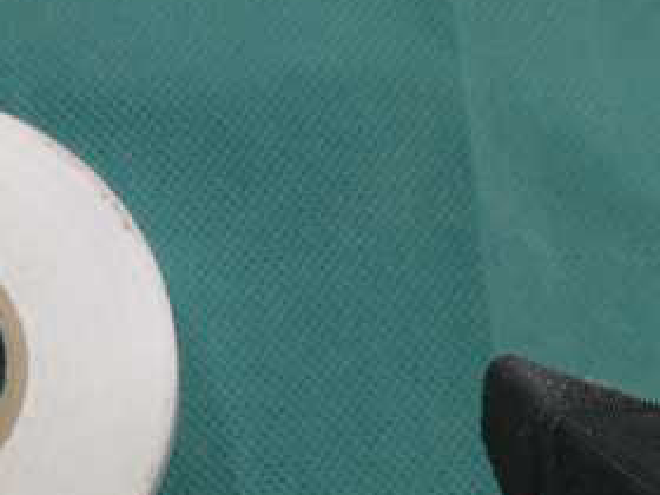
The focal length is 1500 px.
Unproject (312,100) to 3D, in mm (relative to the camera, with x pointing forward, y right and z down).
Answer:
(222, -3, -22)

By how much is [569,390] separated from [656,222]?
75 mm

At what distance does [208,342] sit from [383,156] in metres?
0.037

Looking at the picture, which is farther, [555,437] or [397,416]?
[397,416]

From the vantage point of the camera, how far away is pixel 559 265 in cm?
21.9

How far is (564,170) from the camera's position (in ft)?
0.731

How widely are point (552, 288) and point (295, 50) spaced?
5.1cm

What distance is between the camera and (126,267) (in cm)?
19.4

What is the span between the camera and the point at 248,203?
0.218 meters

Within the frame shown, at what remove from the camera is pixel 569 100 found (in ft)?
0.740

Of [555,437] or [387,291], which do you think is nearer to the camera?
[555,437]

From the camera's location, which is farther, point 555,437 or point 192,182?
point 192,182

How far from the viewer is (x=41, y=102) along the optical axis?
0.218 metres

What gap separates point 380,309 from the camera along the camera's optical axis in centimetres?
21.5

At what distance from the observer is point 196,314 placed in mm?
213

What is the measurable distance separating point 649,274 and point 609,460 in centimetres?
9.0

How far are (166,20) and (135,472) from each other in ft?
0.234

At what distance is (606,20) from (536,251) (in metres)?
0.037

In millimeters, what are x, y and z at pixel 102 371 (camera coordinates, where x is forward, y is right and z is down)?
(191, -29, 16)

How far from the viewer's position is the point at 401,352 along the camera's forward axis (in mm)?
214

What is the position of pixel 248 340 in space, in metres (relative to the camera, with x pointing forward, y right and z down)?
(0.213, -0.011, 0.013)
